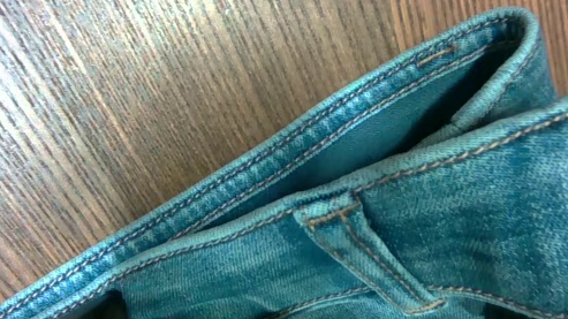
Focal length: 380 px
### Estimate depth: point x=73, y=281.
(A) 9.6 centimetres
(B) 15.3 centimetres
(A) 9.6 centimetres

### For this image, determine the depth of point x=216, y=154.
(A) 2.4 centimetres
(B) 9.9 centimetres
(C) 4.9 centimetres
(B) 9.9 centimetres

### What depth would a depth sensor at the camera report for point x=119, y=63?
(A) 5.1 centimetres
(B) 2.8 centimetres
(C) 9.0 centimetres
(C) 9.0 centimetres

### Estimate depth: point x=295, y=85.
(A) 7.1 centimetres
(B) 9.9 centimetres
(B) 9.9 centimetres

### Looking at this photo, what's the depth of point x=22, y=293?
(A) 27.7 centimetres
(B) 16.3 centimetres
(C) 9.6 centimetres
(D) 47.0 centimetres
(C) 9.6 centimetres

